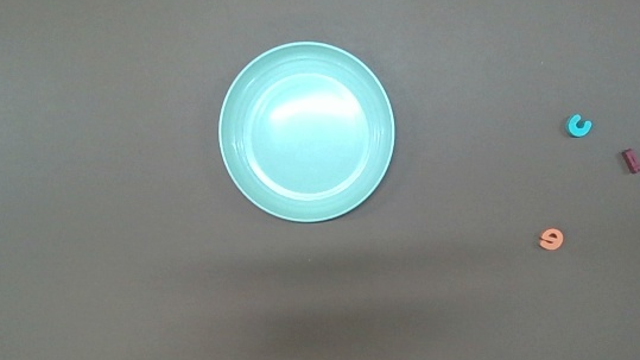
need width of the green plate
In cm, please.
19.8 cm
